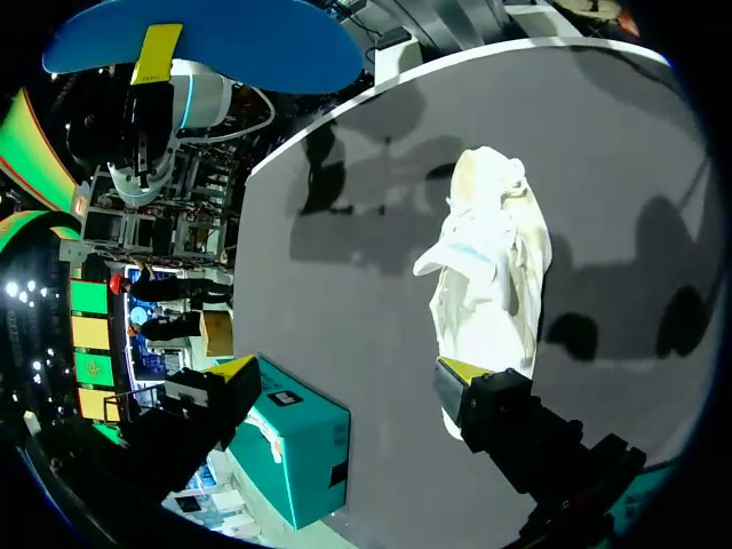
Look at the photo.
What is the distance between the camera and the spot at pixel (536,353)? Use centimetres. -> 20 cm
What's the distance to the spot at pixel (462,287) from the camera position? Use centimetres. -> 17 cm
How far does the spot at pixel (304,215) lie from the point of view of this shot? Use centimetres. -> 52 cm
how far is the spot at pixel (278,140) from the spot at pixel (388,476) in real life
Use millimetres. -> 2932 mm
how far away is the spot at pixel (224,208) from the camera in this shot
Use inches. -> 88 in
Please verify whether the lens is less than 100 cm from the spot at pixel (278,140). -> No
